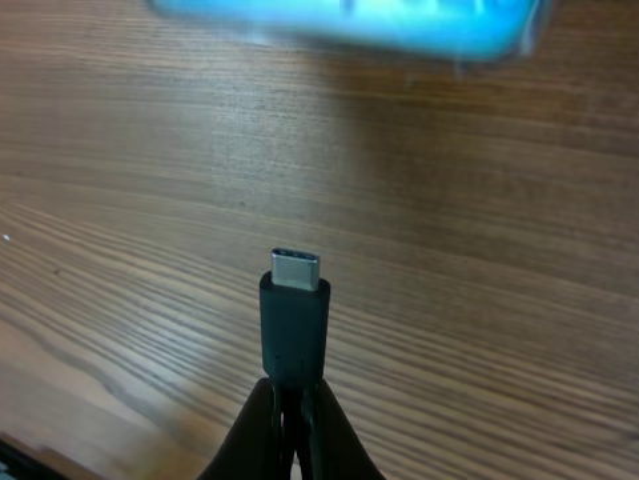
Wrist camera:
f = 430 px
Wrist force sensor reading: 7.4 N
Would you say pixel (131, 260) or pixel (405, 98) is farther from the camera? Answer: Pixel (131, 260)
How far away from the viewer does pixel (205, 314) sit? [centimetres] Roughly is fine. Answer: 30 cm
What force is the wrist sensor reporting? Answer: The wrist sensor is reporting a force of 7.4 N.
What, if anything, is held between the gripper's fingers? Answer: A USB-C connector
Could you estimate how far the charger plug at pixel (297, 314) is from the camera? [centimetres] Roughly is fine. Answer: 8 cm
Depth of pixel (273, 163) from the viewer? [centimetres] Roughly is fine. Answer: 27 cm
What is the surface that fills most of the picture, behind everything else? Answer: A wood-grain surface
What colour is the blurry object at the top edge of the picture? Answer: Bright blue
